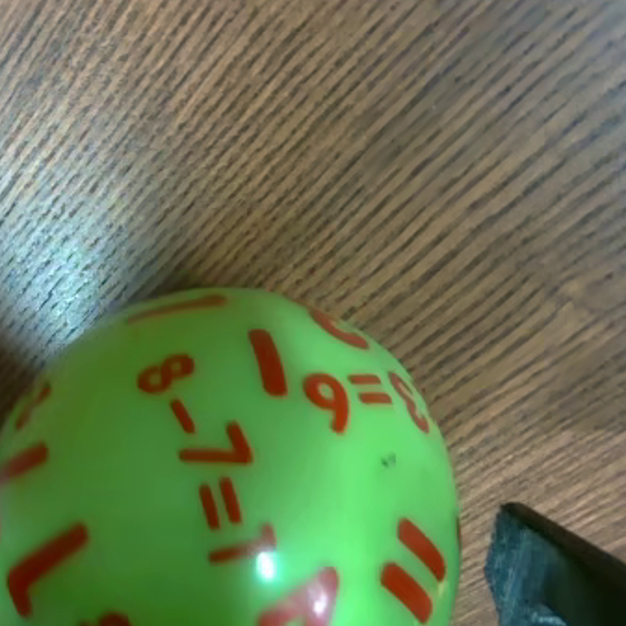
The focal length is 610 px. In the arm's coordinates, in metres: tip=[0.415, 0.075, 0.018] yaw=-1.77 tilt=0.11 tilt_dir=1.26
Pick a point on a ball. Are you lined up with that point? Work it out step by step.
Ball: at (220, 504)
Going straight down, the gripper lands at: (257, 421)
Error right in the picture ≈ 0.002 m
Error up in the picture ≈ 0.027 m (measured in the arm's xy plane; from this camera angle, the point appears below the landing spot)
Picture right, in the arm's axes = (cos(yaw), sin(yaw)) = (cos(-1.77), sin(-1.77)) = (-0.198, -0.980)
Picture up, in the arm's axes = (-sin(yaw), cos(yaw)) = (0.980, -0.198)
Move = error right * picture right + error up * picture up = 0.002 * (-0.198, -0.980) + 0.027 * (0.980, -0.198) = (0.026, -0.007) m
New position = tip + move = (0.415, 0.075) + (0.026, -0.007) = (0.441, 0.068) m
Distance to move = sqrt(0.026^2 + (-0.007)^2) = 0.027 m
Lined up (within 0.02 m)? 0.027 >= 0.02, so no
